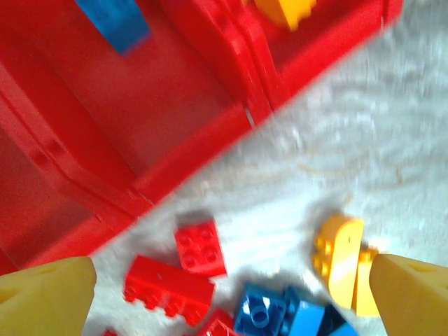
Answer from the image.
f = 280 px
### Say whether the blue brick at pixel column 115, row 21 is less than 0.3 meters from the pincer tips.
Yes.

